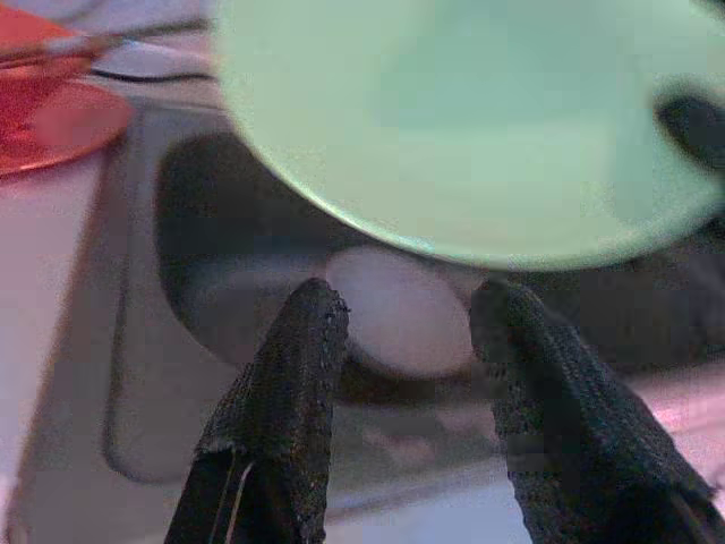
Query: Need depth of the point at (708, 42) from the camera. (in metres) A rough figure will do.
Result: 0.19 metres
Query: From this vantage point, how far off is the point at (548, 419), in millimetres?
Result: 66 millimetres
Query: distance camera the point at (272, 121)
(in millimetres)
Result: 144 millimetres
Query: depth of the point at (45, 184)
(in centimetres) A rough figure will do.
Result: 27 centimetres
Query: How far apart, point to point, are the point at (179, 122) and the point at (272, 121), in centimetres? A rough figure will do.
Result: 30 centimetres
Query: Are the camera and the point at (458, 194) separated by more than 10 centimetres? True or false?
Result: true
